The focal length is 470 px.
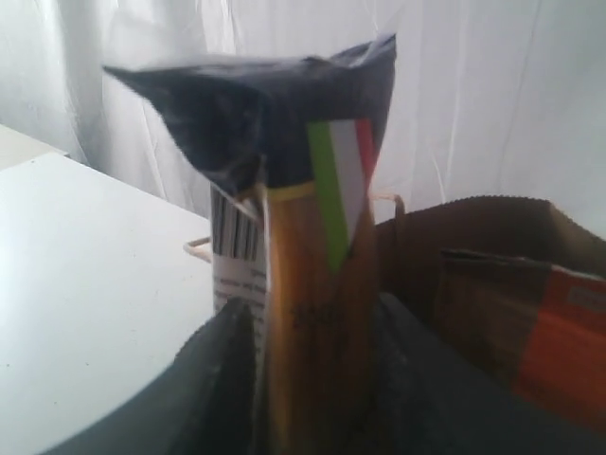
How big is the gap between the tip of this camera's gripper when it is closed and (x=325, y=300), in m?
0.014

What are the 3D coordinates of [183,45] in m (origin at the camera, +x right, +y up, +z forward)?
(-0.181, 0.246, 0.714)

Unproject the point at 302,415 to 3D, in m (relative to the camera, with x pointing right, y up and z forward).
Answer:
(0.000, -0.050, 0.112)

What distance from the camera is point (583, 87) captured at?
0.414m

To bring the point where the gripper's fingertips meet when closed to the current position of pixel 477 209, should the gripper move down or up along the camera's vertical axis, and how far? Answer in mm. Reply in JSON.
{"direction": "up", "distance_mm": 33}

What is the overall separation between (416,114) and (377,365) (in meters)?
0.450

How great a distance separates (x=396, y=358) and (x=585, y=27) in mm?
416

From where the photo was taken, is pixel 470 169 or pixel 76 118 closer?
pixel 470 169

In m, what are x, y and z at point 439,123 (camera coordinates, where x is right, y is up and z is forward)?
(0.150, 0.092, 0.509)

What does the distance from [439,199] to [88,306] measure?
0.419 m

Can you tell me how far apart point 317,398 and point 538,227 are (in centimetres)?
11.8

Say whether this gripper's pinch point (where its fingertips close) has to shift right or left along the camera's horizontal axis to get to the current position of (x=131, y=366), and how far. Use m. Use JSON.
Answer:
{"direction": "left", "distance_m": 0.166}

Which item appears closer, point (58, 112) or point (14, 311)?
point (14, 311)

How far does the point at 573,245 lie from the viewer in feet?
0.566

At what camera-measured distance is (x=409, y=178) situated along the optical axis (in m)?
0.563

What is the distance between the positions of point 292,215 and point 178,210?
61.2cm

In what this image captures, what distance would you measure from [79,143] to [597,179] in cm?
101.2

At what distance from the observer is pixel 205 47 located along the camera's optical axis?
68.5 centimetres

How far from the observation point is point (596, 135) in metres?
0.423

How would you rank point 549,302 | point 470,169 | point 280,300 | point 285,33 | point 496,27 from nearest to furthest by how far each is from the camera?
point 280,300
point 549,302
point 496,27
point 470,169
point 285,33

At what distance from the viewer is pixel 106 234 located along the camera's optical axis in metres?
0.647

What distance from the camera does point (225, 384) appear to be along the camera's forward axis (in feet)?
0.284

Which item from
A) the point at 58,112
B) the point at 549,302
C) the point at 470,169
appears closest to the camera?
the point at 549,302

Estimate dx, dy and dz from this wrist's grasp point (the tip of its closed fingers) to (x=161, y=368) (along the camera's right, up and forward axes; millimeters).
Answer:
(-136, -120, 330)

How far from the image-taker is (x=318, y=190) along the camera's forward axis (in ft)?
0.366

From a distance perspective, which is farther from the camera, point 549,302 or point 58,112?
point 58,112

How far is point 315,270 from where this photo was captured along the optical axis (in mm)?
111
